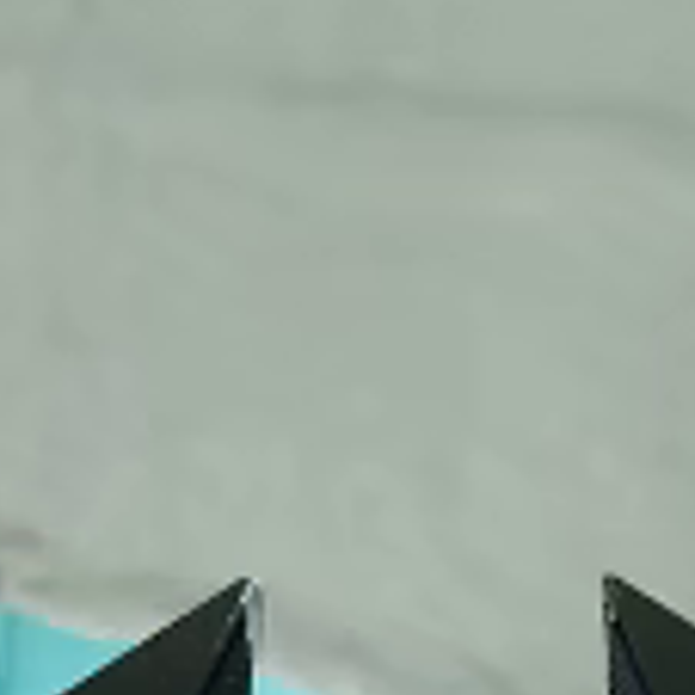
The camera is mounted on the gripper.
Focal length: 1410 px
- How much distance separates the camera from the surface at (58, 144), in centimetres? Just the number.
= 37.1
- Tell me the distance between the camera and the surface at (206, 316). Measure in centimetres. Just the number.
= 36.5
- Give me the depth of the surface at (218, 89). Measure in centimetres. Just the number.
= 35.0
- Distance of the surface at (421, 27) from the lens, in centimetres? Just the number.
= 32.7
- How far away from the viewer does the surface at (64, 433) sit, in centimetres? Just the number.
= 38.8
